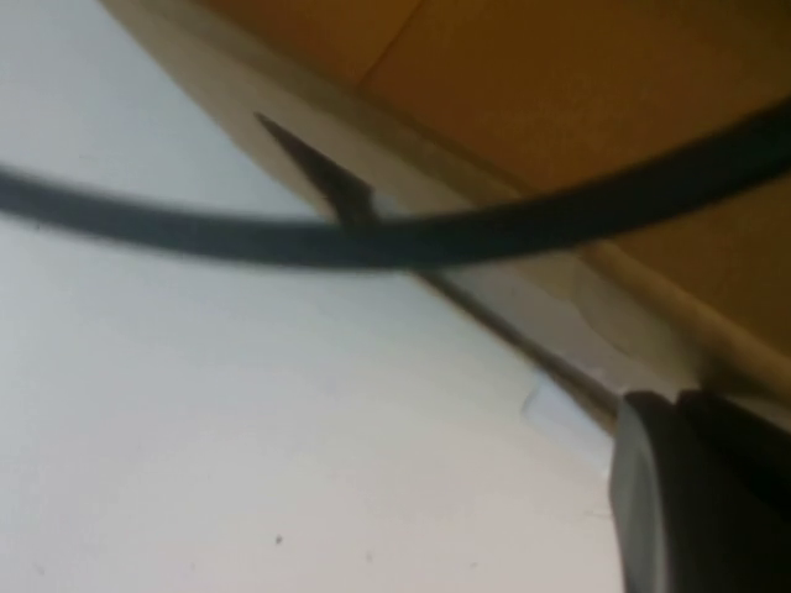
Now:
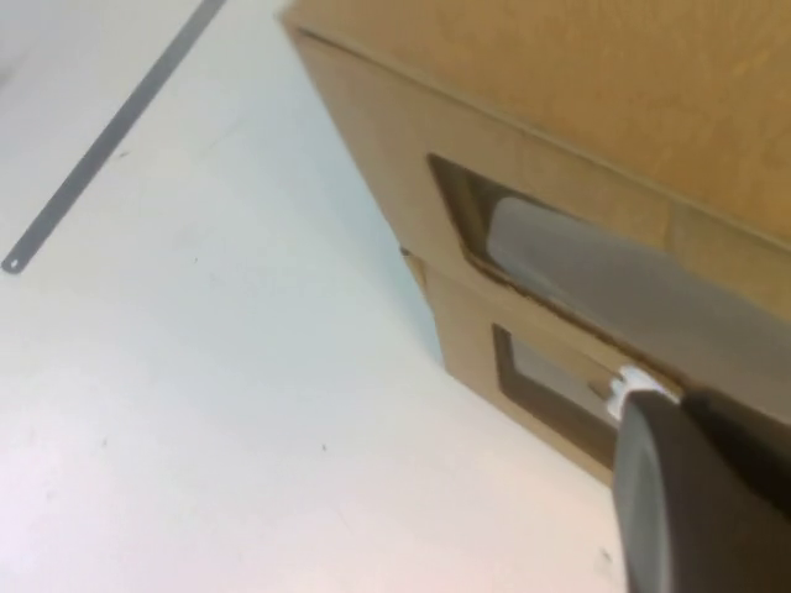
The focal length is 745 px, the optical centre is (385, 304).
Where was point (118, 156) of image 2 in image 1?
out of view
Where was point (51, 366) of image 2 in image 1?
out of view
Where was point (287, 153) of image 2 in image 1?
out of view
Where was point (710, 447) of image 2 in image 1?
on the gripper
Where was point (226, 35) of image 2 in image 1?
out of view
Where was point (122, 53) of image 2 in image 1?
out of view
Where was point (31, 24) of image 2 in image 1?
out of view
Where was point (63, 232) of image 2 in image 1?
out of view
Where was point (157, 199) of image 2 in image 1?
out of view
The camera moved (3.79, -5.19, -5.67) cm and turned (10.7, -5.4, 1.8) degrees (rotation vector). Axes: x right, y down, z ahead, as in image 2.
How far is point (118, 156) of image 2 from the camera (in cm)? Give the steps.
Match in image 1: out of view, so can't triangulate
Depth by eye ≈ 71.1 cm
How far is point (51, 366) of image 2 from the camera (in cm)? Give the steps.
Match in image 1: out of view, so can't triangulate
Depth by eye ≈ 60.3 cm
